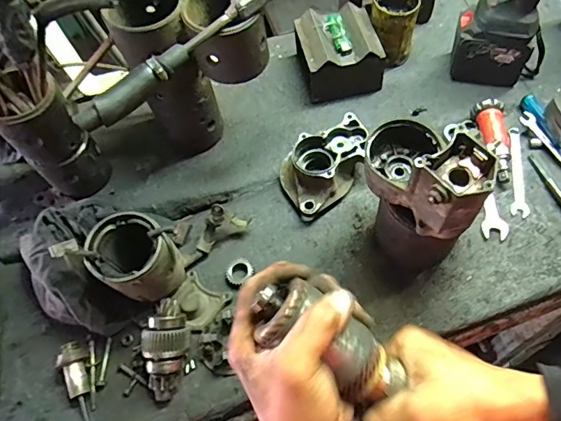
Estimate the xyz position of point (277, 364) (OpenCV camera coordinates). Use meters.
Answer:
(0.000, 0.096, 0.292)

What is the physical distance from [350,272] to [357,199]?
109 millimetres

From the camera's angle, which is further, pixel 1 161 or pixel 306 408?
pixel 1 161

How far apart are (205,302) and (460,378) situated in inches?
14.66

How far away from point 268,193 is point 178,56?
25.0cm

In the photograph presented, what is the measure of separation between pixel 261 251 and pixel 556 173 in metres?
0.456

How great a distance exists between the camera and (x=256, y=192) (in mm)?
683

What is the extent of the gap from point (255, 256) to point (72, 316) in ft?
0.734

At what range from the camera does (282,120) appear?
72.8 centimetres

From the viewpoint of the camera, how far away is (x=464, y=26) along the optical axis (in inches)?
26.56

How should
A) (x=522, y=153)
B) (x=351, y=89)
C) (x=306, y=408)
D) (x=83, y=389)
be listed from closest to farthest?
(x=306, y=408), (x=83, y=389), (x=522, y=153), (x=351, y=89)

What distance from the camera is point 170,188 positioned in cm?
69.9

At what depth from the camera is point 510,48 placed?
0.655 m

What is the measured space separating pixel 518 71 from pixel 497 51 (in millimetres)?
71

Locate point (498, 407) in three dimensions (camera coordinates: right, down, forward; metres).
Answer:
(0.149, 0.135, 0.295)

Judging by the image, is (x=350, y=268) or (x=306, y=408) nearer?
(x=306, y=408)

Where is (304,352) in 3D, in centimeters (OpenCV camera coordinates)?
(1.6, 8.8, 28.6)

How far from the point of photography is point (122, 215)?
55.5 centimetres

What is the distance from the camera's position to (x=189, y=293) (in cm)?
61.7

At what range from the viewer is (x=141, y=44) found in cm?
55.0

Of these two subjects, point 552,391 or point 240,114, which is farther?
point 240,114

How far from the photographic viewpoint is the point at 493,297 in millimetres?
560

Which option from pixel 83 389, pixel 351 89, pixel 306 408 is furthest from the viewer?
pixel 351 89
